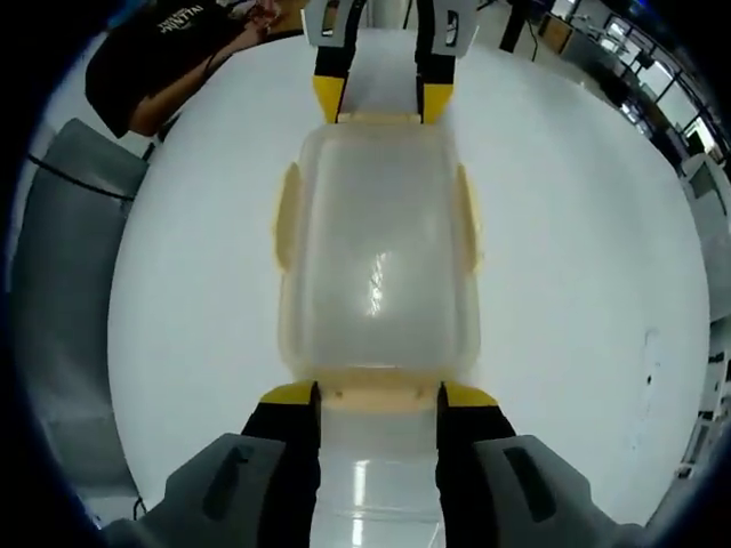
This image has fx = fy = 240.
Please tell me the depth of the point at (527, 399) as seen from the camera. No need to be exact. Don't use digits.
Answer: One hundred twenty millimetres.
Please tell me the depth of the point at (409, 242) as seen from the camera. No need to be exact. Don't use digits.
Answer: One hundred thirty-eight millimetres.
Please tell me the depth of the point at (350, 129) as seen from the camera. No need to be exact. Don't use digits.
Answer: One hundred fifty-three millimetres.
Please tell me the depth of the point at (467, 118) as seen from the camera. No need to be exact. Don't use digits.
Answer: One hundred seventy-one millimetres.
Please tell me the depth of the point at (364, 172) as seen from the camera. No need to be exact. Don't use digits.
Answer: One hundred forty-six millimetres.
